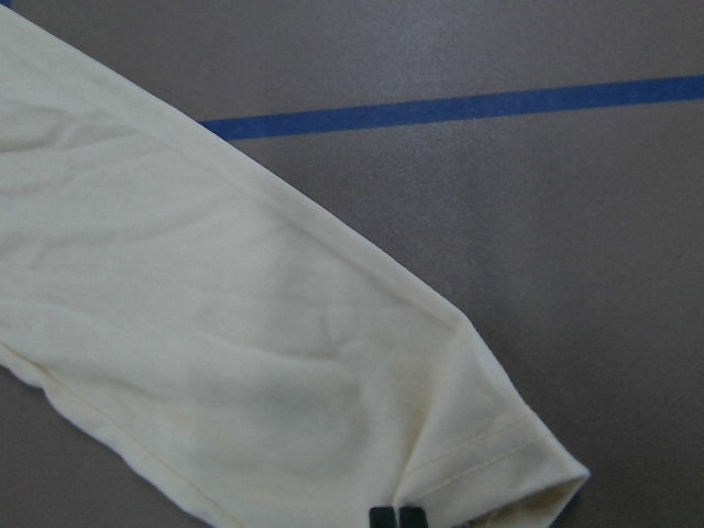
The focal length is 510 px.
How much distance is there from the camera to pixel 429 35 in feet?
0.688

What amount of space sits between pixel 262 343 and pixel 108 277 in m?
0.068

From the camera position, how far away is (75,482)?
0.179 meters

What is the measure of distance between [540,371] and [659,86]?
11.7cm

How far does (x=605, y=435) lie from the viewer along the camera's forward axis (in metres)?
0.162

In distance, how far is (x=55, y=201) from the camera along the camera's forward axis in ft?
0.691

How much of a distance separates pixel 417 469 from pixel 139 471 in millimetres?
97

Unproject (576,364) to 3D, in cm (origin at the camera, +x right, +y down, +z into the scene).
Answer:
(7.4, 3.4, 16.8)

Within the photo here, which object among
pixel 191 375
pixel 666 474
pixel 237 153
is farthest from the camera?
pixel 237 153

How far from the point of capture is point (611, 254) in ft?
0.580

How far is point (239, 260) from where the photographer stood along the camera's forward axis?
19.3 centimetres

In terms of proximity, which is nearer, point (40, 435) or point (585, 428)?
point (585, 428)

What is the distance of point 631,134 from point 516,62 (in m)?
0.052

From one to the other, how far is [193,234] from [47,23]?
0.449ft

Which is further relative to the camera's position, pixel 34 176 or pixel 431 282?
pixel 34 176

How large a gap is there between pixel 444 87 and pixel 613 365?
12.0 centimetres

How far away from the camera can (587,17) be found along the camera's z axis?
203 mm

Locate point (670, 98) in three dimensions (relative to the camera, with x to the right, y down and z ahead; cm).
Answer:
(11.8, -6.1, 18.9)

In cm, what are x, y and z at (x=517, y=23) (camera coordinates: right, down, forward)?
(6.7, -9.7, 20.6)

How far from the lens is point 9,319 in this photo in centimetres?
19.9

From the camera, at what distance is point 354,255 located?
0.187 metres

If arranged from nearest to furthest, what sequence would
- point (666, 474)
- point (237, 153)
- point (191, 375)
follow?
point (666, 474)
point (191, 375)
point (237, 153)
